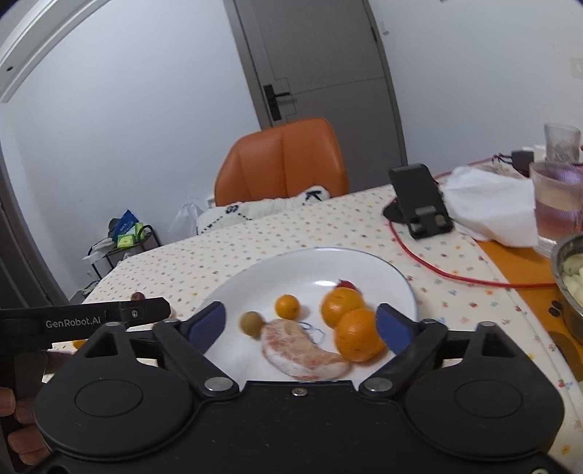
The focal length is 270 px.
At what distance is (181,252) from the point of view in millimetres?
521

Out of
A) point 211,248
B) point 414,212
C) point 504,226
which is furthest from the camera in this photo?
point 211,248

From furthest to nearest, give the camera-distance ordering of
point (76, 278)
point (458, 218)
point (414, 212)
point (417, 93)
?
point (76, 278) → point (417, 93) → point (414, 212) → point (458, 218)

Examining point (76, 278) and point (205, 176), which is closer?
point (205, 176)

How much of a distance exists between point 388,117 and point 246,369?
175.7 cm

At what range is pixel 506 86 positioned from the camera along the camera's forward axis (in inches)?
22.25

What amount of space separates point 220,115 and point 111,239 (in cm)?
122.9

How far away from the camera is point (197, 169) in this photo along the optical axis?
5.586 ft

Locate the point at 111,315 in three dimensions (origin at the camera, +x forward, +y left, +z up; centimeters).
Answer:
(12.9, 11.2, -4.4)

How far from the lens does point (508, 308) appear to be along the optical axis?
18.9 centimetres

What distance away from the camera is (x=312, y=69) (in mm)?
1433

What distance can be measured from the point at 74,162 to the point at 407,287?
245.0 cm

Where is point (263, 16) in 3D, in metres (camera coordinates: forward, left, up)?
(1.252, 0.225, 1.395)

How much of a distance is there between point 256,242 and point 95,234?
2191 millimetres

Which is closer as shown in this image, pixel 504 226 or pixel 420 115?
pixel 504 226

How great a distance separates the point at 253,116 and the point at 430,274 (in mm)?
1594

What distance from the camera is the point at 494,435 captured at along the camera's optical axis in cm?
3.2

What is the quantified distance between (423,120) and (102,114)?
2142 mm

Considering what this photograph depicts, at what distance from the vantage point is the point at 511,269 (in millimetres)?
231

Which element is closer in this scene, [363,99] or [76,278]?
[363,99]

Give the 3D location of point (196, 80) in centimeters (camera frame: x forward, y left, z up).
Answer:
(142.9, 65.7, 102.9)

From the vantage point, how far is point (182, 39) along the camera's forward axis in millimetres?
1286

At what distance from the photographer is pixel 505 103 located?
607 mm
